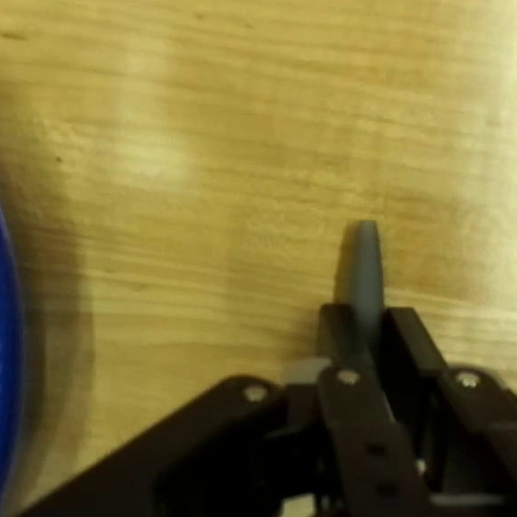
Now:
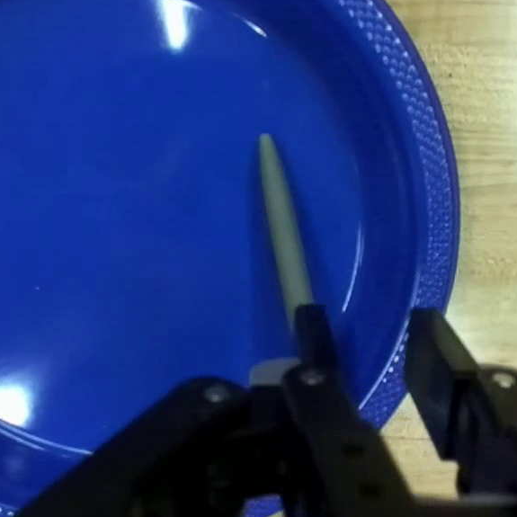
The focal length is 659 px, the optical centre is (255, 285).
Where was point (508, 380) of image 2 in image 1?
on the gripper
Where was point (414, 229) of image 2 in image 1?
out of view
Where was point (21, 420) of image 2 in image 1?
out of view
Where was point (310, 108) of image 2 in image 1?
out of view
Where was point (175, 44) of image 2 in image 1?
out of view
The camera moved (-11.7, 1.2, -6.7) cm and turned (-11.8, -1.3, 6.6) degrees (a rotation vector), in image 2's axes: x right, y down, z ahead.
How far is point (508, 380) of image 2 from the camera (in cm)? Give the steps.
Match in image 1: it moves with the camera, so can't triangulate
Depth by eye ≈ 12.8 cm
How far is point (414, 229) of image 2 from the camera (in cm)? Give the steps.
Match in image 1: out of view, so can't triangulate
Depth by eye ≈ 21.9 cm
